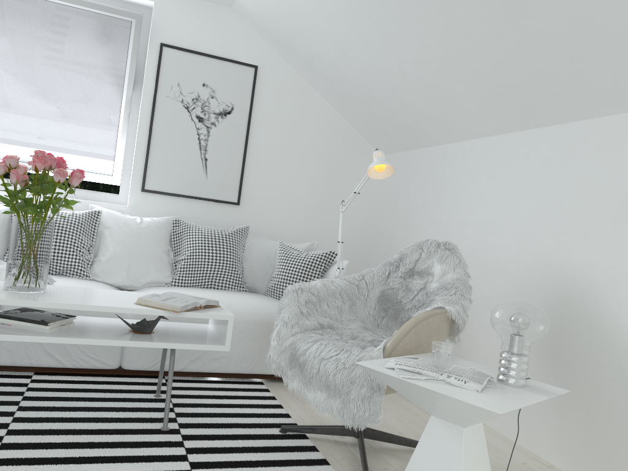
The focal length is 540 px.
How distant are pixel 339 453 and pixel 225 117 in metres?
2.64

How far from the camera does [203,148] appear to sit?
4.04 metres

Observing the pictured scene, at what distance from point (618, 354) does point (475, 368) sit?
0.77 m

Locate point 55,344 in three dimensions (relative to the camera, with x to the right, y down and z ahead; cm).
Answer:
(-132, 56, 278)

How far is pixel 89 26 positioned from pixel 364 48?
1900mm

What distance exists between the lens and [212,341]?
2427mm

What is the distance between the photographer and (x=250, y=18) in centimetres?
400

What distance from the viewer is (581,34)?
2.18 metres

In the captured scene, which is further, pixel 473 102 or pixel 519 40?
pixel 473 102

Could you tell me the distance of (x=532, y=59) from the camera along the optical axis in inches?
97.8

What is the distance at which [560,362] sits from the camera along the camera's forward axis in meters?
2.55

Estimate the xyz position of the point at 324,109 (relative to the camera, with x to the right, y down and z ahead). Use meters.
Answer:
(0.08, -1.01, 4.35)

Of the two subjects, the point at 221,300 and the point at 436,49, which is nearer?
the point at 436,49

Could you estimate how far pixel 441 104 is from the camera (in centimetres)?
330

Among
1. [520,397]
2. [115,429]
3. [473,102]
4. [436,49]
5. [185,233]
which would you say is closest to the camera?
[520,397]

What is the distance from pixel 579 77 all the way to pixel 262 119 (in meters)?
2.39

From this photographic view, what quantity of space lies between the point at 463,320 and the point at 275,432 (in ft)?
3.21

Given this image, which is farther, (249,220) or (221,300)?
(249,220)

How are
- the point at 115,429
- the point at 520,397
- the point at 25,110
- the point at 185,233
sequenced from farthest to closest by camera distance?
the point at 25,110, the point at 185,233, the point at 115,429, the point at 520,397

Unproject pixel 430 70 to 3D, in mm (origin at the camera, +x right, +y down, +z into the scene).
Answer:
(656, -933, 3070)

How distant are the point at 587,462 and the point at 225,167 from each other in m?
2.95

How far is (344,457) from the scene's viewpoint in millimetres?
2293

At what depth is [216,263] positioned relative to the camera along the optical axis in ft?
11.5
